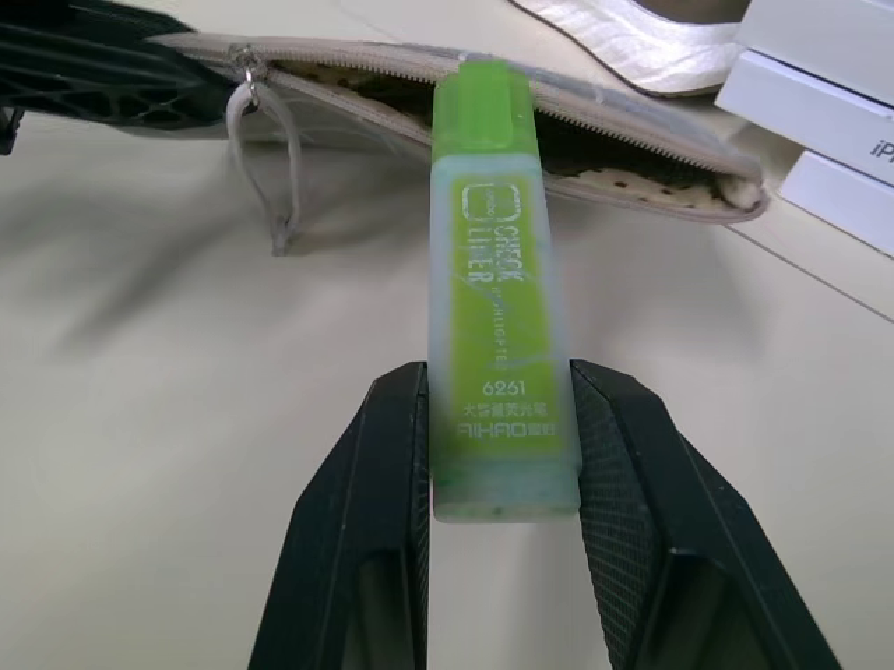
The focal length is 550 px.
1. Width across the light-green highlighter at column 493, row 281, please. (in meters)
The physical width of the light-green highlighter at column 493, row 281 comes out to 0.022 m.
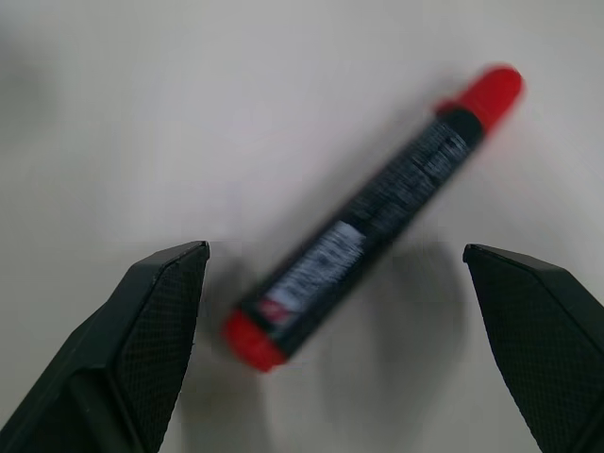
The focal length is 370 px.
2. Width across the marker at column 377, row 212, please. (in meters)
The physical width of the marker at column 377, row 212 comes out to 0.017 m.
